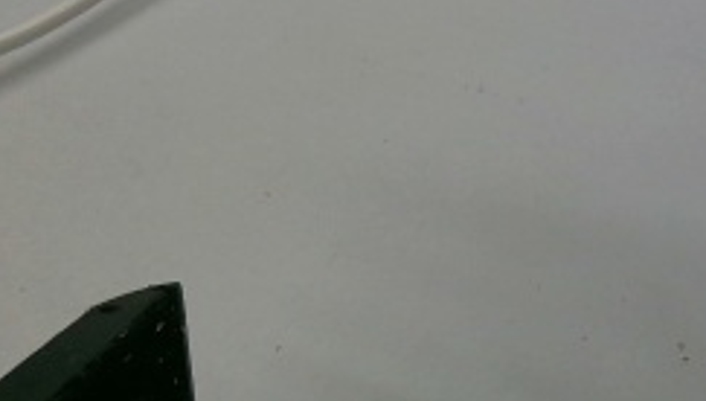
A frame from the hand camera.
camera depth of the surface at [74, 85] ... 25 centimeters.
depth to the surface at [501, 68] ... 22 centimeters.
range to the surface at [18, 207] ... 21 centimeters.
camera range to the surface at [547, 36] ... 23 centimeters.
